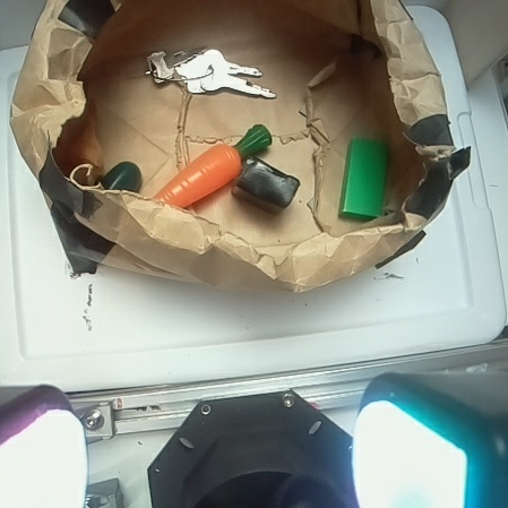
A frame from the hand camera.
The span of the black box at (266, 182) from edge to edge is 2.6cm.
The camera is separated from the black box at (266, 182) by 25.4cm.
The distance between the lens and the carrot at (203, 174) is 27.6cm.
